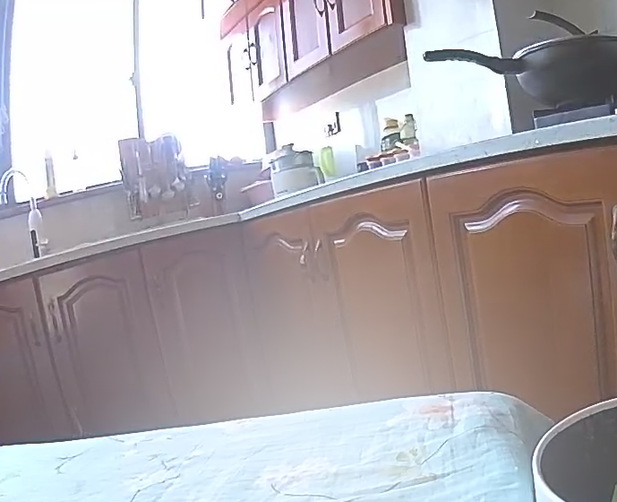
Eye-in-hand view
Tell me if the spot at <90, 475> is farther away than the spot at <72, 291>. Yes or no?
No.
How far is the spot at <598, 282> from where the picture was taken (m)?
0.78 m.
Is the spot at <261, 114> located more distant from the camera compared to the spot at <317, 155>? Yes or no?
Yes.
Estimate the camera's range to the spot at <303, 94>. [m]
2.29 m.
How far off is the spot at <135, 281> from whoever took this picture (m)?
1.69 m.
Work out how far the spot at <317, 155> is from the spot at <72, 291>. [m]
0.93 m.
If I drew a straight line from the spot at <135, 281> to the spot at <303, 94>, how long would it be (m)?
1.07 m.
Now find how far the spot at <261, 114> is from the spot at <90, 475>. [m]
2.26 m.
